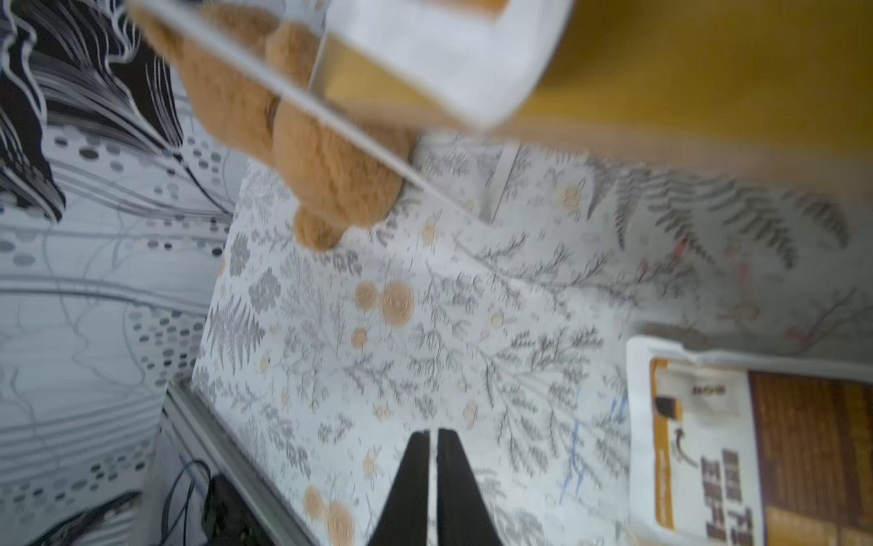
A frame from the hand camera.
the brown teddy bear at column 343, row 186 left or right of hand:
left
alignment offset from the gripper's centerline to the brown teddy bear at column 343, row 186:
0.068 metres left, then 0.039 metres up
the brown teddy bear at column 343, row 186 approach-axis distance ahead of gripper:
0.169 metres
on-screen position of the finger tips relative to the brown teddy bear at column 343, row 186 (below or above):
below
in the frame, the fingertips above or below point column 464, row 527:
above
